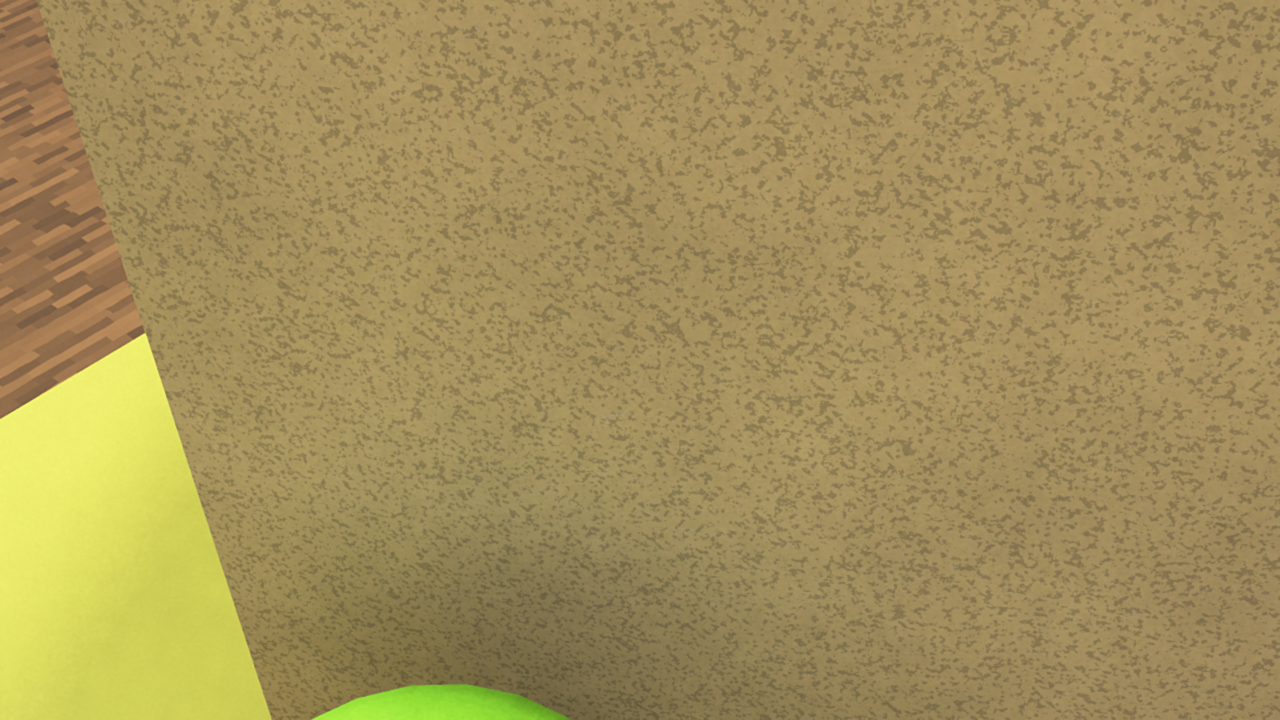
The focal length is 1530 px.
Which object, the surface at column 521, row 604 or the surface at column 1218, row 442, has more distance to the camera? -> the surface at column 521, row 604
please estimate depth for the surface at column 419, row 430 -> 22.8 centimetres
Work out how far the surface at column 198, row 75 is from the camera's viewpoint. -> 19.4 centimetres
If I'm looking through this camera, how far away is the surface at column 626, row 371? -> 21.0 centimetres
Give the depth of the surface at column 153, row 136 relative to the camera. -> 20.2 centimetres
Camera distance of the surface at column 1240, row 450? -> 19.3 centimetres
